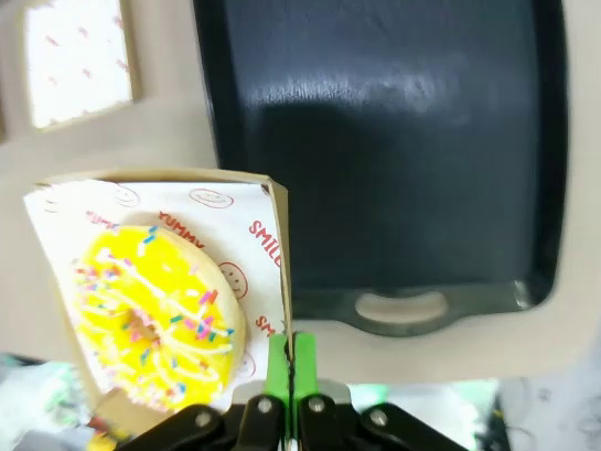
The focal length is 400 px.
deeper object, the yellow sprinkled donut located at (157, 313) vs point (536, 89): point (536, 89)
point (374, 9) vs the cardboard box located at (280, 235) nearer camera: cardboard box located at (280, 235)
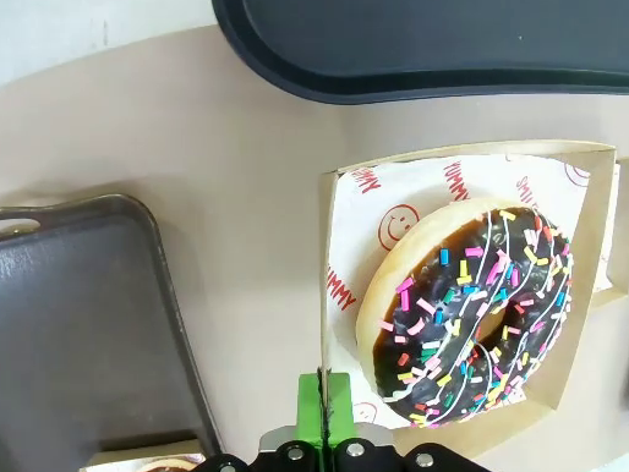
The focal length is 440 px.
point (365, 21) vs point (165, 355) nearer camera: point (365, 21)
